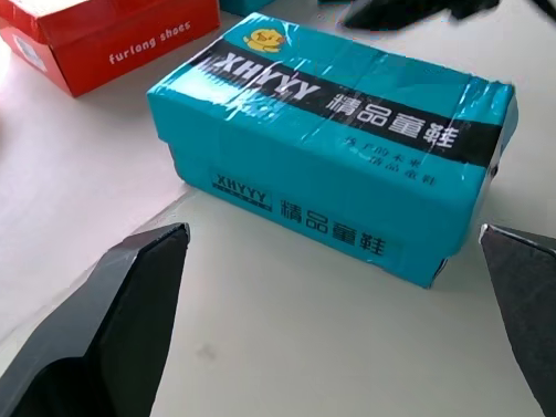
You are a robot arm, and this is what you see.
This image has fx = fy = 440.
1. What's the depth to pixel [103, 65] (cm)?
45.6 centimeters
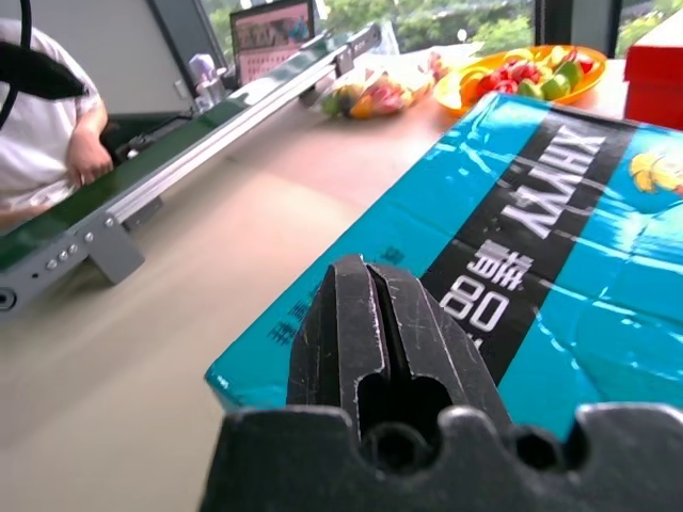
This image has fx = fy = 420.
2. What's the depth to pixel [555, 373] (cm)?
13.1 centimeters
